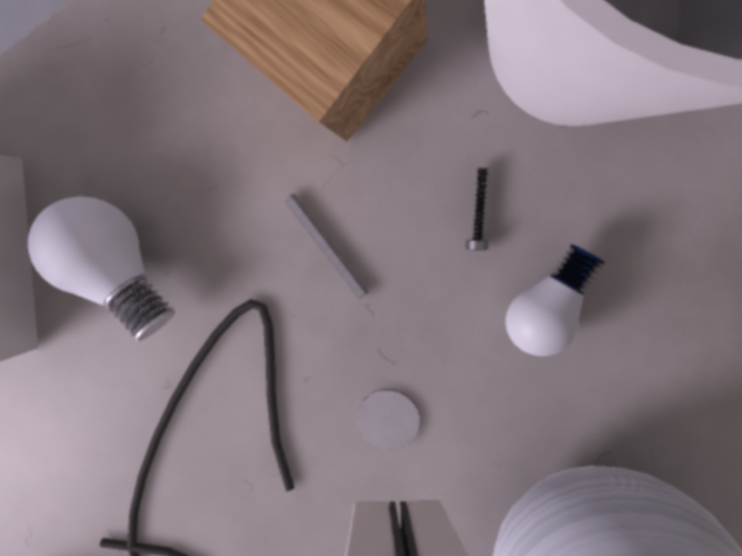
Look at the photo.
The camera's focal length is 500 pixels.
- Along the direction of approach, how far does the bulb at pixel (552, 307) lie ahead of the tips? Reply in plain English.
- Approximately 1.3 in.
- Can you tell which is nearer the fingertips, the bolt or the bulb at pixel (97, 260)? Reply in plain English.
- The bolt, it's closer.
- Teleop check — nudging the hand 6.3 in forward, would it still be short of the point at (163, 104)?
- No.
- Find the left/right offset of the cube at pixel (322, 18) relative to the tips of the gripper. Reply in plain English.
- Roughly 0.7 in left.
- How much lateral travel brings the tool tip in line with the bulb at pixel (552, 307)? Reply in plain English.
- Close to 1.9 in right.
